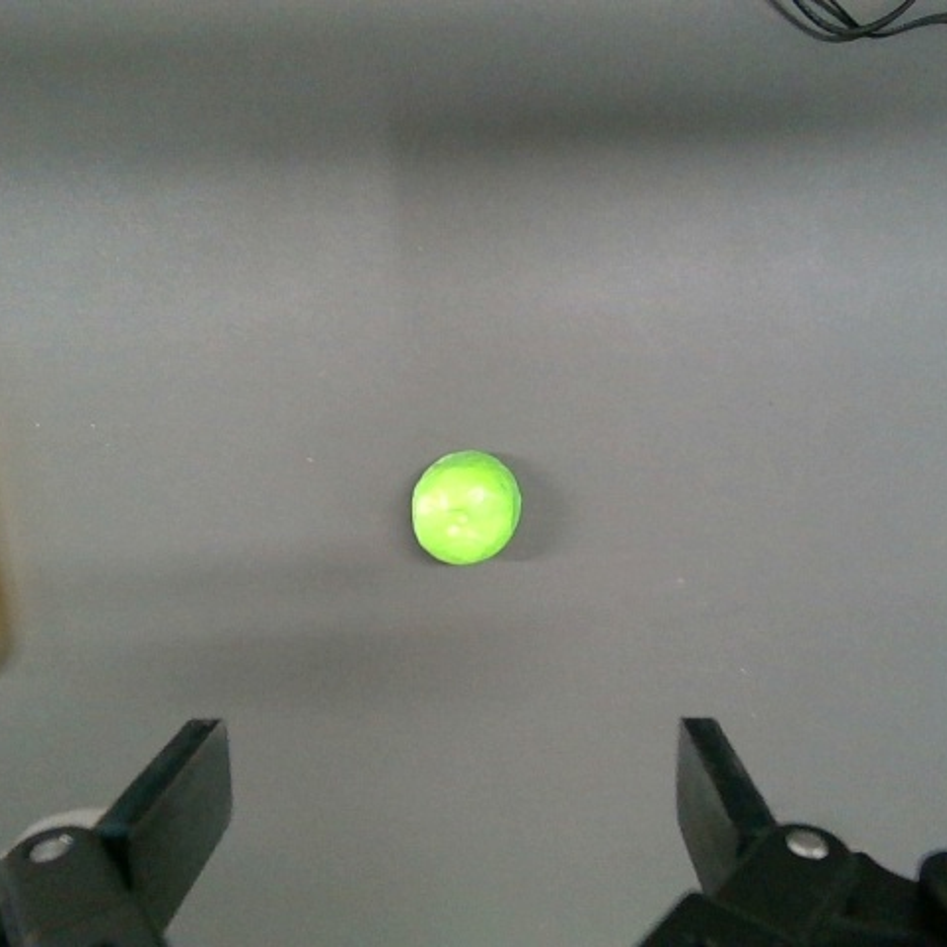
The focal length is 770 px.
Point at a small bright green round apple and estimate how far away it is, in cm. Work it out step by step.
Position in the image: (468, 502)
Edge pixels: (466, 450), (466, 563)
Size in pixels = 563 − 450 = 113 px
True size ≈ 7.5 cm
Depth = focal length × true size / size in pixels = 770 × 7.5 / 113 = 51.1 cm
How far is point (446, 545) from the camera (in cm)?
50.2
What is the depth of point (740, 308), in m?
0.544
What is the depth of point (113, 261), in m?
0.552
